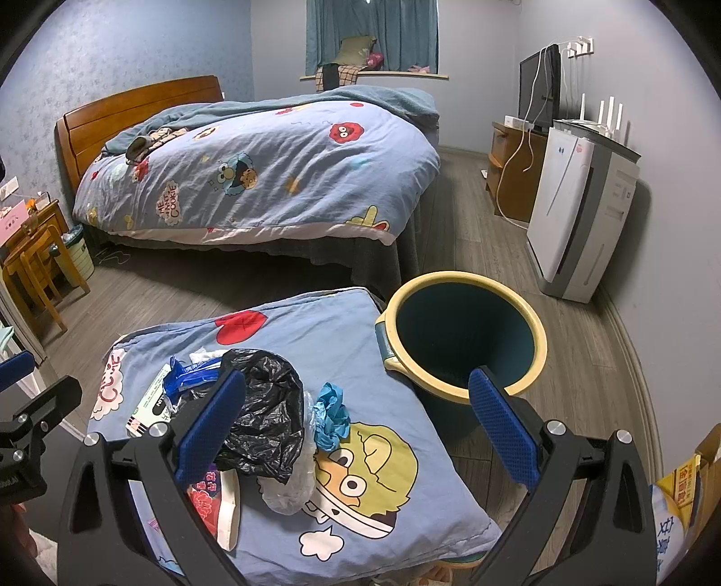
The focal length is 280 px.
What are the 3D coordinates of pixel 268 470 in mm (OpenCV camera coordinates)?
(-76, 151, 196)

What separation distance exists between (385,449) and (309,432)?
9.0 centimetres

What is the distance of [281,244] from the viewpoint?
2.396ft

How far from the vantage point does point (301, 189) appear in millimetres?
581

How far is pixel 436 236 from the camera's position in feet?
3.71

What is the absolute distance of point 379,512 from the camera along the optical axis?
0.733ft

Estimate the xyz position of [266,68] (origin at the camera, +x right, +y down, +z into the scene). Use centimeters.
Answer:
(-110.4, -275.9, 239.9)

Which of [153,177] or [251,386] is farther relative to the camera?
[153,177]

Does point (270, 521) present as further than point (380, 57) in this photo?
No

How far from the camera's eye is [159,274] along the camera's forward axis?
972 mm

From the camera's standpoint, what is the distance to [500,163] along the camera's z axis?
1.23 metres

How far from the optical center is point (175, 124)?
0.98 m

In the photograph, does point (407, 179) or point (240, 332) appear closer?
point (240, 332)

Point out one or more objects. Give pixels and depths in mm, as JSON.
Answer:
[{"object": "wooden TV stand", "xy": [514, 167], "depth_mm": 1119}, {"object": "black bag", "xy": [266, 414], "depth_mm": 247}, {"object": "crumpled blue scrap", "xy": [330, 414], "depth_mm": 294}, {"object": "white air purifier", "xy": [581, 202], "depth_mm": 598}]

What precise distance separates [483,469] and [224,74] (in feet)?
11.80

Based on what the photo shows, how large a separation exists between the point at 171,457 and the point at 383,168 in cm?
50.8

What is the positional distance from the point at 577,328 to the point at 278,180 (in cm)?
99.8

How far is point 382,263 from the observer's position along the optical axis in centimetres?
64.9
